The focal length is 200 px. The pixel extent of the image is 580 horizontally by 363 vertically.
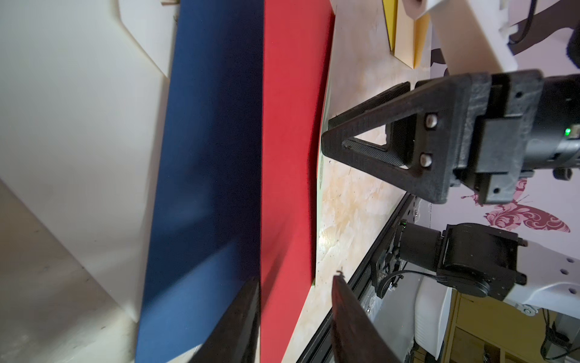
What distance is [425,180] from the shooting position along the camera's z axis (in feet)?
0.395

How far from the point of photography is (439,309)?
1.817ft

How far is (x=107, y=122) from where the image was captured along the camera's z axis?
8.1 centimetres

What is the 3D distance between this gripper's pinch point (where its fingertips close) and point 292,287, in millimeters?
92

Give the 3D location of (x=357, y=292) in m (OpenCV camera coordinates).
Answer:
(0.094, 0.159, 0.291)

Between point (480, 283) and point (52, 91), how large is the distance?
407mm

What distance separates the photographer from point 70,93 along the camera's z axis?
0.240 ft

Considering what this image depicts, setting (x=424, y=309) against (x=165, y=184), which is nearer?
(x=165, y=184)

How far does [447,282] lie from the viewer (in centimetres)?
28.6

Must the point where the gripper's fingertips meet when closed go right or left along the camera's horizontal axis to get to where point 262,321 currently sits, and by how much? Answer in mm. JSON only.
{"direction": "left", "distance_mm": 21}

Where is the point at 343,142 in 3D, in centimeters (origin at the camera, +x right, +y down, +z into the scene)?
(3.5, -1.9, 13.6)

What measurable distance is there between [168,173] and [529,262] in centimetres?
40.6

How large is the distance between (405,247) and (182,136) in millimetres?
372

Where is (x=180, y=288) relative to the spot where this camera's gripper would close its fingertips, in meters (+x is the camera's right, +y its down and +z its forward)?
(-0.060, 0.007, 0.013)

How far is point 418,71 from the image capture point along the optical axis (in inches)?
15.34

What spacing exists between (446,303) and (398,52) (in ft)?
2.260

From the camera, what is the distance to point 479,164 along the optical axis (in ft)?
0.355

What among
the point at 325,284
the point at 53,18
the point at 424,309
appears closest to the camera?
the point at 53,18

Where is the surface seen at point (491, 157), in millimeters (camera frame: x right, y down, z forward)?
(105, -8, 106)

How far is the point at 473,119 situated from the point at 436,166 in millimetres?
28

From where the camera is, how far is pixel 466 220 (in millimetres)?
571

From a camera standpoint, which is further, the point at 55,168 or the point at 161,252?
the point at 161,252

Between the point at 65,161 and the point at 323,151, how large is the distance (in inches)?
4.91

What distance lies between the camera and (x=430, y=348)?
61.6cm

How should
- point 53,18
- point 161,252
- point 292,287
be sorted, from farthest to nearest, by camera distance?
1. point 292,287
2. point 161,252
3. point 53,18

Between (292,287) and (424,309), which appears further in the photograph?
(424,309)

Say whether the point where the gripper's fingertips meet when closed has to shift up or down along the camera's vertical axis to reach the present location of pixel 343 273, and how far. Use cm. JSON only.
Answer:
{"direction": "down", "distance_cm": 6.7}
